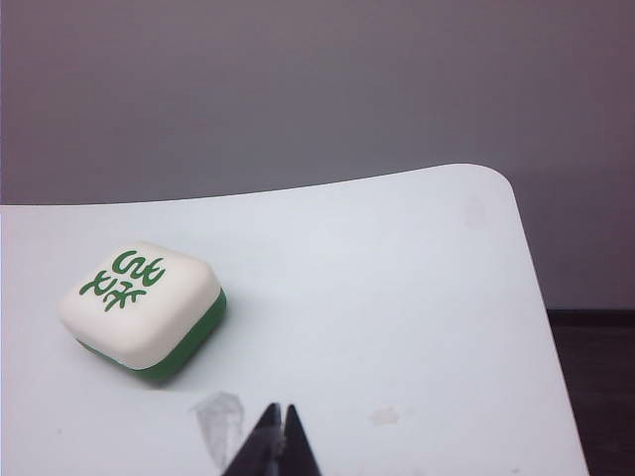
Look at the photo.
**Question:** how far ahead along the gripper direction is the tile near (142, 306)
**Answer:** 17.1 cm.

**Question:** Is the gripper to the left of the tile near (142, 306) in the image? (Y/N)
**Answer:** N.

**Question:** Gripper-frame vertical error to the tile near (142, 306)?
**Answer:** Down 11.8 cm.

